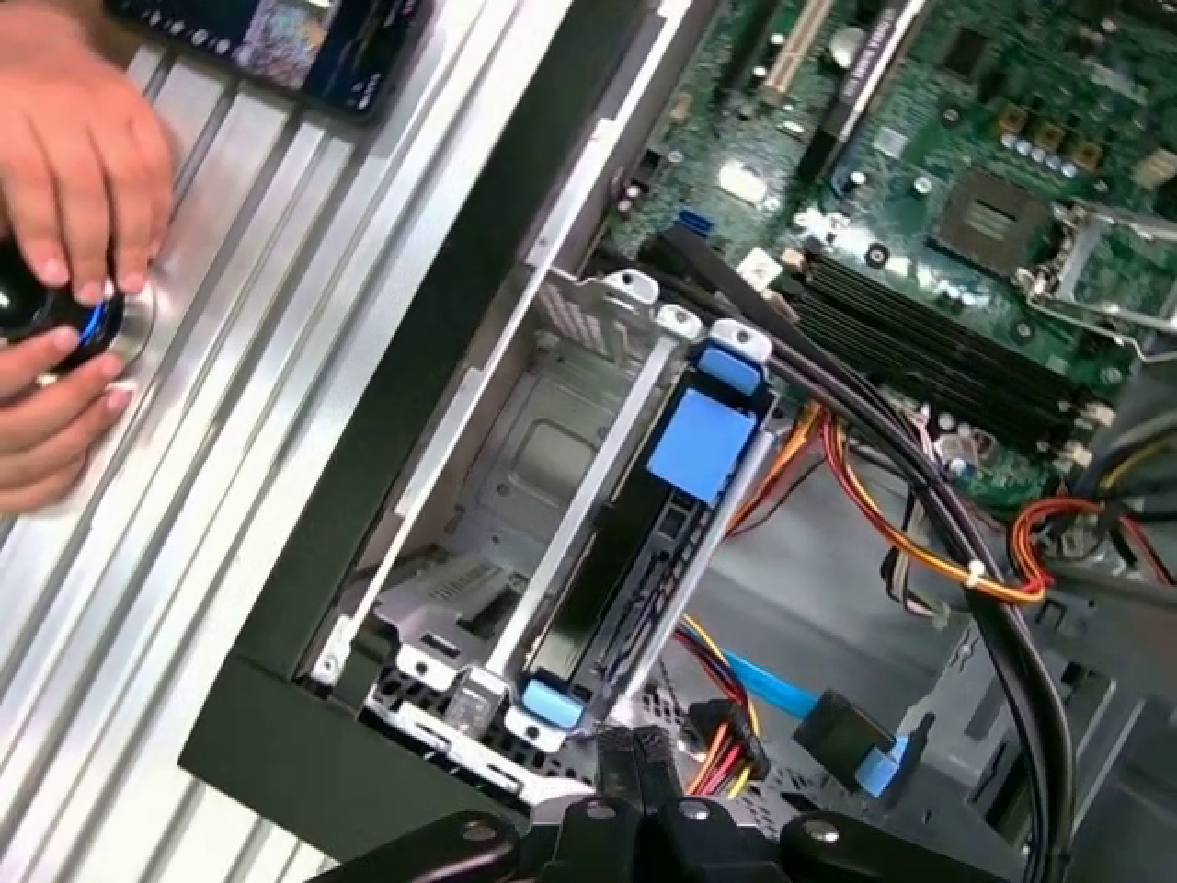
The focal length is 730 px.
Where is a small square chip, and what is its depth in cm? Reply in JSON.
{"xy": [990, 221], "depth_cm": 33.3}
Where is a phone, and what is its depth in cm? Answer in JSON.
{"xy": [333, 54], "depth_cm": 36.1}
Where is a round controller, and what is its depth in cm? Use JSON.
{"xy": [116, 326], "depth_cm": 36.0}
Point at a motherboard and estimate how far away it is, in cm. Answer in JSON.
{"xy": [953, 170], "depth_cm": 33.5}
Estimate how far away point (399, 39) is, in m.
0.359
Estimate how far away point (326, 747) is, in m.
0.191
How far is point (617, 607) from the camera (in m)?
0.206
